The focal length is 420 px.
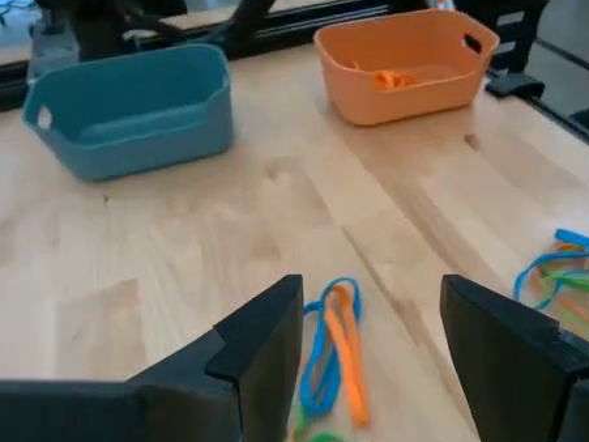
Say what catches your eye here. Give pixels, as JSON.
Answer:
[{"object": "orange band", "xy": [349, 358]}]

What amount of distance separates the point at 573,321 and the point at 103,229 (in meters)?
0.318

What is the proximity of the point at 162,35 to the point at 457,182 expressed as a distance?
38.0cm

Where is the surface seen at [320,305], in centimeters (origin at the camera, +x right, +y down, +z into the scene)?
(1.6, 4.9, 24.6)

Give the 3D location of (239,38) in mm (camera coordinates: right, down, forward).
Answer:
(-61, -208, 493)

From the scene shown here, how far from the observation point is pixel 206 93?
1.328 feet

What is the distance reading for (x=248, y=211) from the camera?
0.321 metres

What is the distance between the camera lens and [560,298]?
23.8cm

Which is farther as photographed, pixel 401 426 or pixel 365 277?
pixel 365 277

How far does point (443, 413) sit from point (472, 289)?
14.2 centimetres

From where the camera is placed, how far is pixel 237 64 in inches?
19.43

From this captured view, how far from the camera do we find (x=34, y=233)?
0.326 m

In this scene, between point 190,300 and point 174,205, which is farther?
point 174,205

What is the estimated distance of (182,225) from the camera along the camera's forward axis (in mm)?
316

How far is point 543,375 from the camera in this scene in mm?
61

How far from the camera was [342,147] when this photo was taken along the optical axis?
366 mm

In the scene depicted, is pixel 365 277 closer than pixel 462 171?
Yes

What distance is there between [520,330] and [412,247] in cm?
21.3
